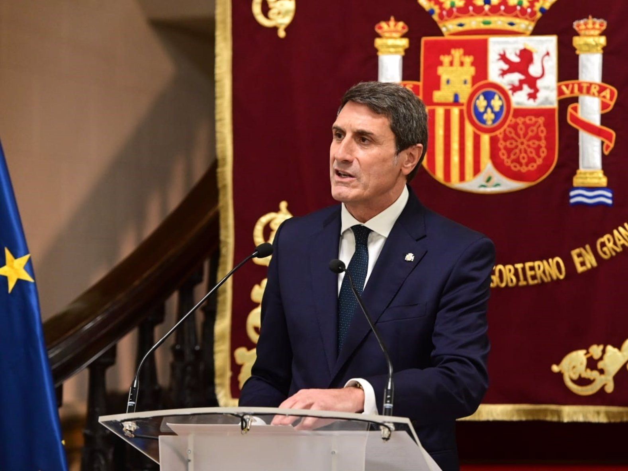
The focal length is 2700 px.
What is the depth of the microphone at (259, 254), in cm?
491.2
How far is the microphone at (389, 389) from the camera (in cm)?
472.1
